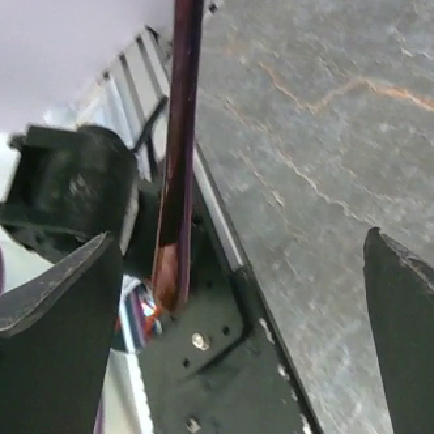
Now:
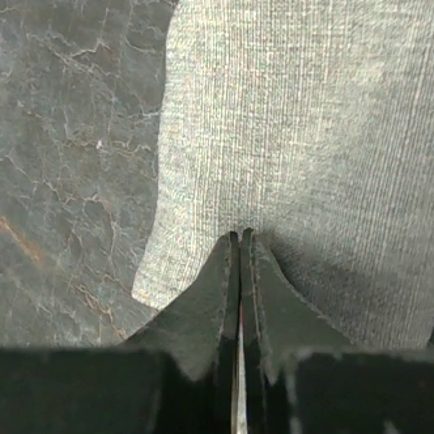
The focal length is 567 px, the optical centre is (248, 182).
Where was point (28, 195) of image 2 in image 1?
out of view
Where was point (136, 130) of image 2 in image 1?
out of view
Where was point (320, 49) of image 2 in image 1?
out of view
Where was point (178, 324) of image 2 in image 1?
on the gripper
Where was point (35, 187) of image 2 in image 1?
out of view
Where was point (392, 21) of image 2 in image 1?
out of view
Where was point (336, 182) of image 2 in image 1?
out of view
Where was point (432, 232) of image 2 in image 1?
out of view
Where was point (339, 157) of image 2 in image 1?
out of view
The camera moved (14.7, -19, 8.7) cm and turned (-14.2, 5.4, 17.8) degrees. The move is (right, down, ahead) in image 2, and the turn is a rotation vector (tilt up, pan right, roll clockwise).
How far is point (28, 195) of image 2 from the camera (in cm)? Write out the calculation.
Same point in image 1: out of view, so can't triangulate
Depth ≈ 25.0 cm
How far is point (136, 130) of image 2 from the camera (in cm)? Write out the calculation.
Same point in image 1: out of view, so can't triangulate
Depth ≈ 20.3 cm
